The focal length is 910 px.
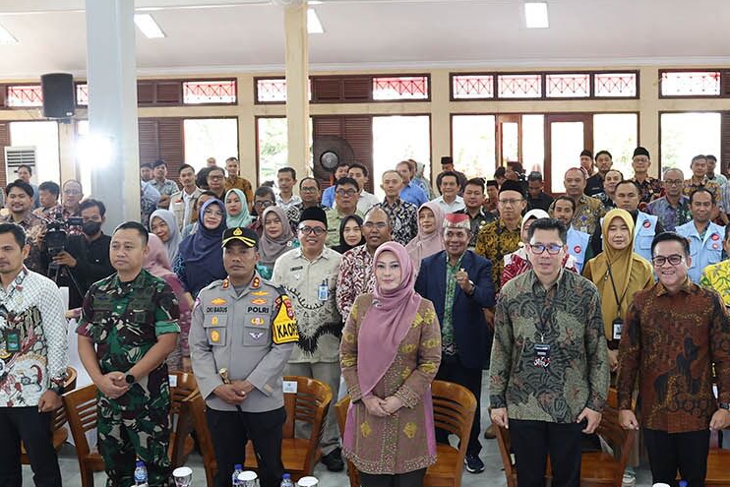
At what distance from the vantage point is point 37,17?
14.4m

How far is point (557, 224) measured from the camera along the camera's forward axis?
4.00 meters

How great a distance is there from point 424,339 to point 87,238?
10.6ft

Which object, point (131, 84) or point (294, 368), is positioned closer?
point (294, 368)

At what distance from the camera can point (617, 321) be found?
5178 mm

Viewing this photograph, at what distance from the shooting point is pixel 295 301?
541 cm

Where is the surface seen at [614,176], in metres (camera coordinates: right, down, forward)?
(2.59, -0.69, 9.20)

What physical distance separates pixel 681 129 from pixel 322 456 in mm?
10377

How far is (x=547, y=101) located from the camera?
47.4 feet

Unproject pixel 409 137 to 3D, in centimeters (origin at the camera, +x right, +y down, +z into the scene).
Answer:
(76, -179, 1518)

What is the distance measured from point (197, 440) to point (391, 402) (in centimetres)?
157

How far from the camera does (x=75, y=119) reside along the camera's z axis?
1632 centimetres

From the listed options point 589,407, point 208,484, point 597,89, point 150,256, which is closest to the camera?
point 589,407

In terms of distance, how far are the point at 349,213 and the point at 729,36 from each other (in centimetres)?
854

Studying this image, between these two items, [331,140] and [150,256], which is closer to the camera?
[150,256]

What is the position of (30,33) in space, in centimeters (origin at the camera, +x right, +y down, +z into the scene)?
(-534, -339, 1502)

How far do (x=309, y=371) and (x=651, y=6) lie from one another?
914 centimetres

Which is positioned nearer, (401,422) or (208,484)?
(401,422)

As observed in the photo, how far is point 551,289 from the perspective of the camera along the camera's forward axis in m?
4.10

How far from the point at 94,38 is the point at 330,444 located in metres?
3.32

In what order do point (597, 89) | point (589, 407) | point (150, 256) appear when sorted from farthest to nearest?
point (597, 89) → point (150, 256) → point (589, 407)

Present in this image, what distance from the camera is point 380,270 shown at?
4160mm

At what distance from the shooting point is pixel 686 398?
4.02 metres
